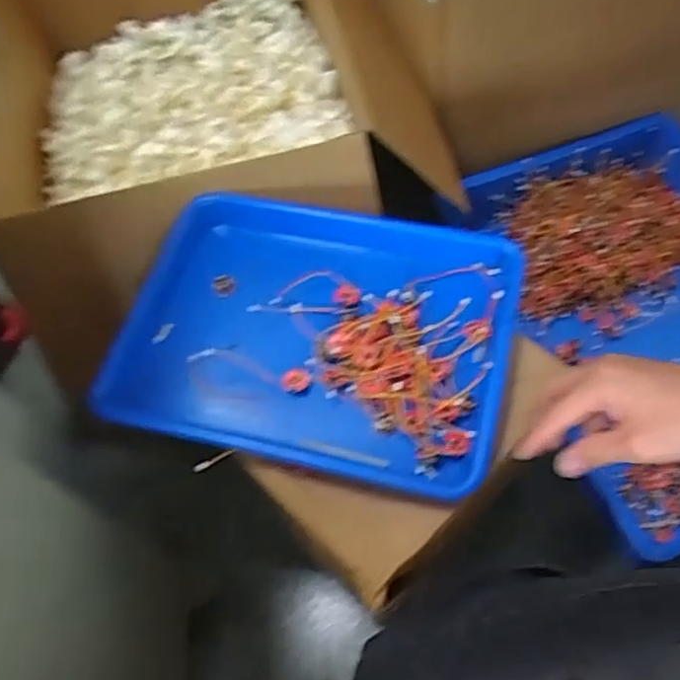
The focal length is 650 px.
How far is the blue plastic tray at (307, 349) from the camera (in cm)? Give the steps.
Edges: (134, 302), (506, 398)
Actual size ~ 34.5 cm
Apparent size = sqrt((506 - 134)**2 + (398 - 302)**2) = 384 px
Distance from the camera = focal length * actual size / apparent size = 650 * 34.5 / 384 = 58.4 cm
